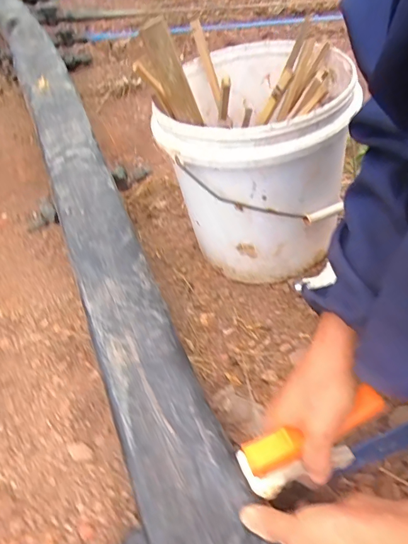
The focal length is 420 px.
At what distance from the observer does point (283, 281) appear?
628 mm

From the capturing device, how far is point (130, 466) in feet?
1.26

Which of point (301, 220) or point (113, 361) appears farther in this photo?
point (301, 220)

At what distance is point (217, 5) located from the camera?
1420 mm

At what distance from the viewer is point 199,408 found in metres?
0.42

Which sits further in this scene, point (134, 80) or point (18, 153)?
point (134, 80)

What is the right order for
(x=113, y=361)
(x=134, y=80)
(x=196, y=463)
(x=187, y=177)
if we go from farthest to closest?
(x=134, y=80) > (x=187, y=177) > (x=113, y=361) > (x=196, y=463)

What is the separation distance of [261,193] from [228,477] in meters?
0.31

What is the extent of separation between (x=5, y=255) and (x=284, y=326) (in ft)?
1.63

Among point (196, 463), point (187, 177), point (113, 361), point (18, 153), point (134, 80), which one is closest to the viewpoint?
point (196, 463)

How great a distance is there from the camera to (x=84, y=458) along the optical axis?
1.450 ft

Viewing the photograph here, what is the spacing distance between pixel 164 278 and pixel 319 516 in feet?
1.29

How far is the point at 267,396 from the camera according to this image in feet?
1.68

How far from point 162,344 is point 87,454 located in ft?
0.46

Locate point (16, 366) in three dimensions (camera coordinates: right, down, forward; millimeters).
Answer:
(-246, 124, 545)

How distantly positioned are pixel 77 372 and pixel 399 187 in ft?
1.40

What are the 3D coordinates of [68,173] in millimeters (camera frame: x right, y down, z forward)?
(-214, -156, 657)

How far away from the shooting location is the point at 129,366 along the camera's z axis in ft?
1.47

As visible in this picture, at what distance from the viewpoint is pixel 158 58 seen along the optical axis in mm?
462

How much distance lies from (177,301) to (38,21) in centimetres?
94.2

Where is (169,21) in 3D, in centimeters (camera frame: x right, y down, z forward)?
(-10.6, -77.5, 128.5)

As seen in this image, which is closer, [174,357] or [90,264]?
[174,357]

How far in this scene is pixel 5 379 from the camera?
0.53 metres
